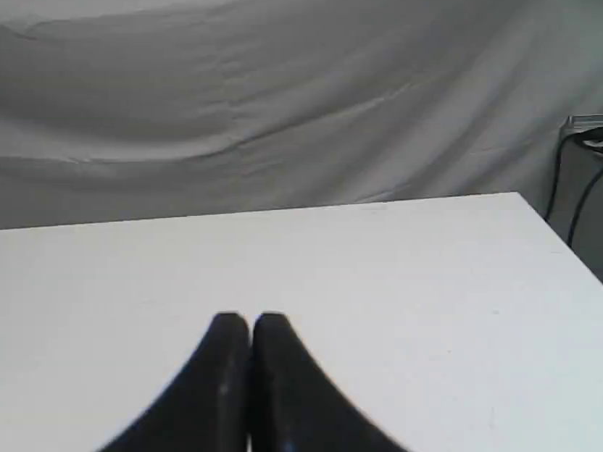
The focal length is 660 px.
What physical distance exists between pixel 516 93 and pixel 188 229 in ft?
2.45

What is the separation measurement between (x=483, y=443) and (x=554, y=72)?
0.95 metres

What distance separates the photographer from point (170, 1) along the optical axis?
893 mm

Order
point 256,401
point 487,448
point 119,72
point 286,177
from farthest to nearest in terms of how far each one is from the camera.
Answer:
point 286,177, point 119,72, point 487,448, point 256,401

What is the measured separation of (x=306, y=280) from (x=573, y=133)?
86.7 centimetres

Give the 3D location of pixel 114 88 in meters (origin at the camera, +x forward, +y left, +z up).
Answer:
(0.921, 0.268, 0.198)

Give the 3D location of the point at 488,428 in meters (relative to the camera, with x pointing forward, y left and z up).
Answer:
(0.421, -0.114, -0.124)

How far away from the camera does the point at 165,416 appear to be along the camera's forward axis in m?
0.08

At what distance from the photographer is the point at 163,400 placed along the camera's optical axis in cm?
8.4

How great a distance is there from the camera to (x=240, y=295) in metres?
0.57

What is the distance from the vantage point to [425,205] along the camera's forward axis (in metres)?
0.72

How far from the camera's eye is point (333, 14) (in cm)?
97.2

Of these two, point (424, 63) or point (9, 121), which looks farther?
point (424, 63)

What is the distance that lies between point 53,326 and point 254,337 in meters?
0.48

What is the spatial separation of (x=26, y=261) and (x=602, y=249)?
3.081ft

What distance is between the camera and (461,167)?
48.20 inches

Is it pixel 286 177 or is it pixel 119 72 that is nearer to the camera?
pixel 119 72

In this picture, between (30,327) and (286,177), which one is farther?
(286,177)

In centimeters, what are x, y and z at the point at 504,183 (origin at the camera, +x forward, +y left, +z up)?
(126.7, -37.6, 8.0)

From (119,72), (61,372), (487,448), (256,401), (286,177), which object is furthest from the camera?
(286,177)

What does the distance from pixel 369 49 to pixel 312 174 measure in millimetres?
217

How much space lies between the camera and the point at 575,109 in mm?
1252

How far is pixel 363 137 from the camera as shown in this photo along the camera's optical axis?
1.10 m
